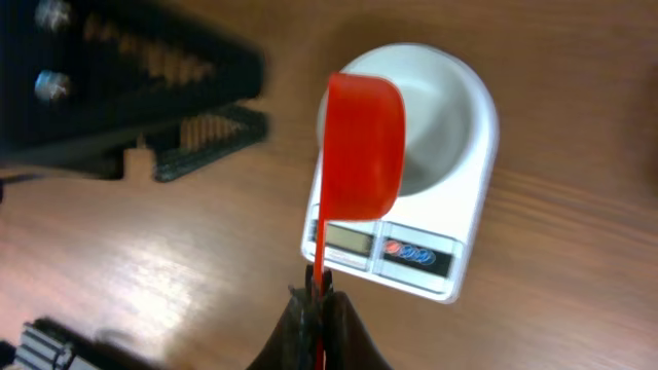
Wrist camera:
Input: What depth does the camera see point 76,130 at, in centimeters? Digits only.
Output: 9.4
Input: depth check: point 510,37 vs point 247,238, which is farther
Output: point 247,238
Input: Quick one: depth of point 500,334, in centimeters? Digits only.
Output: 30.6
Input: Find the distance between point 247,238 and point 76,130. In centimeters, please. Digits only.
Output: 30.9
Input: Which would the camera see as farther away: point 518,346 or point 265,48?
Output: point 265,48
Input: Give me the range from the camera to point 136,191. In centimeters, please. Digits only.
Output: 44.7
